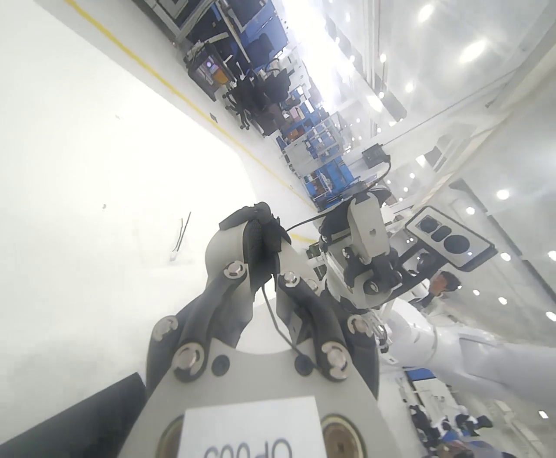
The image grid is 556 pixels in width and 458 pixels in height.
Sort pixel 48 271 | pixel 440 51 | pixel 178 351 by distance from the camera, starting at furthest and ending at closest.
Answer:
pixel 440 51, pixel 48 271, pixel 178 351

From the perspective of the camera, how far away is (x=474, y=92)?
386.2 cm

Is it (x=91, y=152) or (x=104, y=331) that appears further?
(x=91, y=152)

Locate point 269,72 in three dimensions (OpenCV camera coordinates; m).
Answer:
(0.040, -2.893, 3.612)

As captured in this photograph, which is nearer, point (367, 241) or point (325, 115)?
point (367, 241)

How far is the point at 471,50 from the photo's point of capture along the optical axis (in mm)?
3405

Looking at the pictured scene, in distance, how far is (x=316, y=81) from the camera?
5459 millimetres

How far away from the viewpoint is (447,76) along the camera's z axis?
3.92 metres

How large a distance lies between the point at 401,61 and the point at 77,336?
6.72 metres

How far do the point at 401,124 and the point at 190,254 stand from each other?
6131 mm

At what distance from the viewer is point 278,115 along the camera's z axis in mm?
4014

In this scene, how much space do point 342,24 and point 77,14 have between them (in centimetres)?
594.4

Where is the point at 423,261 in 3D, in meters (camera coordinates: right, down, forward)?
(0.168, 0.036, 0.209)

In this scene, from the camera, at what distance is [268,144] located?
178.83 inches

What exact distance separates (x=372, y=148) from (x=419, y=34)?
2.15 meters

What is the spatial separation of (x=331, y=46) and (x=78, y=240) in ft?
23.68

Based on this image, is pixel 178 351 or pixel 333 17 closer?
pixel 178 351

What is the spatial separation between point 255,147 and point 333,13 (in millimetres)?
4451

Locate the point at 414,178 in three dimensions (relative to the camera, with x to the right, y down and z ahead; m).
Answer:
(4.289, -1.451, 5.658)

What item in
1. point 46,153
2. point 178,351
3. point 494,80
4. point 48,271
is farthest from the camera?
point 494,80

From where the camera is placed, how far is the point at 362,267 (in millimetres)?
155

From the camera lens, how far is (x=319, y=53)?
5.11 meters

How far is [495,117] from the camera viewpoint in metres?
3.88
